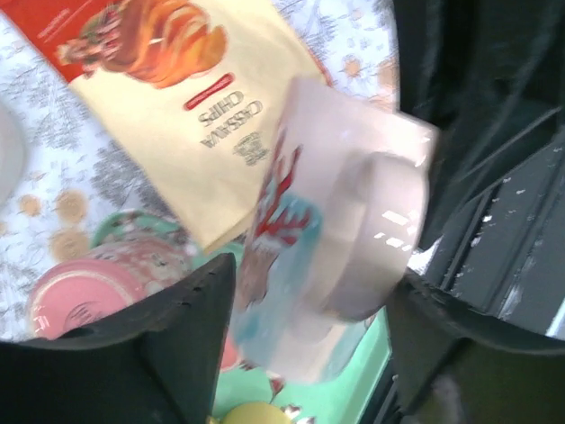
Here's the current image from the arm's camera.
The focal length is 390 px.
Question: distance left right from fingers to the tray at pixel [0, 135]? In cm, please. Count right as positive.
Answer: -24.2

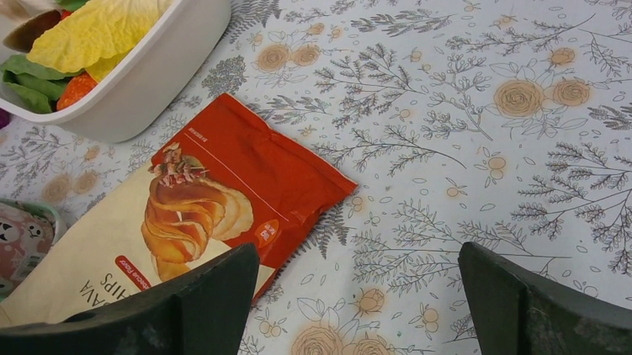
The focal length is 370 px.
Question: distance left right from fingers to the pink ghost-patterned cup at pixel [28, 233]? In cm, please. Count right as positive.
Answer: -32.2

